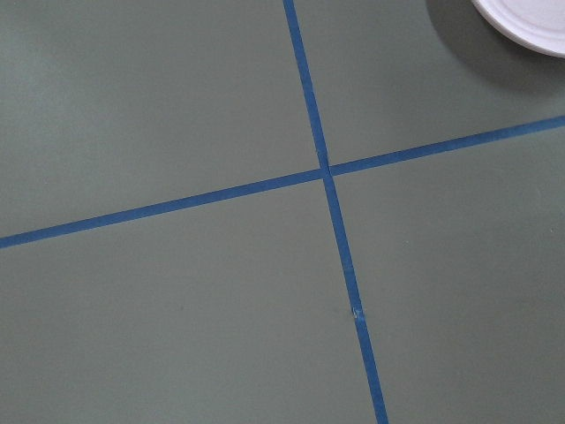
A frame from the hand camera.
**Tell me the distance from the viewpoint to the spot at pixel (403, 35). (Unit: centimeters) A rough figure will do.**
Approximately 40 cm.

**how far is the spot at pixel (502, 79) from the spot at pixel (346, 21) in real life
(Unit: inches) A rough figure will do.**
6 in

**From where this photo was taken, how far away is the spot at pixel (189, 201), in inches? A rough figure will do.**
That's 16 in.

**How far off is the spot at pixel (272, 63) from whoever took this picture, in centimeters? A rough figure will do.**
Roughly 40 cm from the viewpoint.

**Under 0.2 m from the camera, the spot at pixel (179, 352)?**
nope

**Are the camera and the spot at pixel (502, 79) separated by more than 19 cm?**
yep

